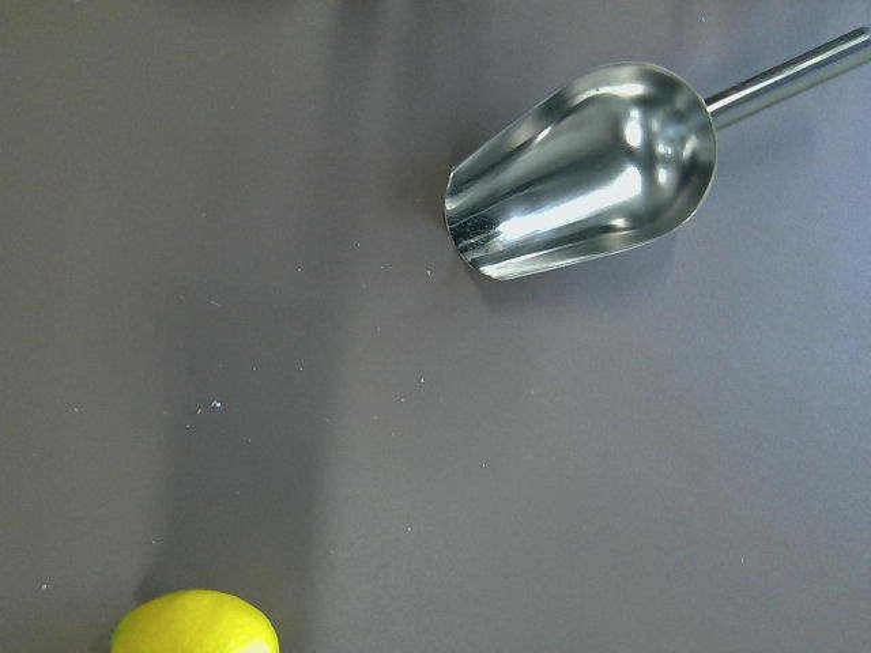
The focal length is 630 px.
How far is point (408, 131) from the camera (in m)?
0.37
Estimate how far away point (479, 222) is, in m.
0.36
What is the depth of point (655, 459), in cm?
37.0
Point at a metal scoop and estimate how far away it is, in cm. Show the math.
Position in the image: (600, 170)
Edges: (612, 65), (702, 199)
Apparent span = sqrt((702 - 612)**2 + (199 - 65)**2) = 161 px
Physical span ~ 8.7 cm
Distance from the camera = focal length * physical span / apparent span = 630 * 8.7 / 161 = 34.0 cm
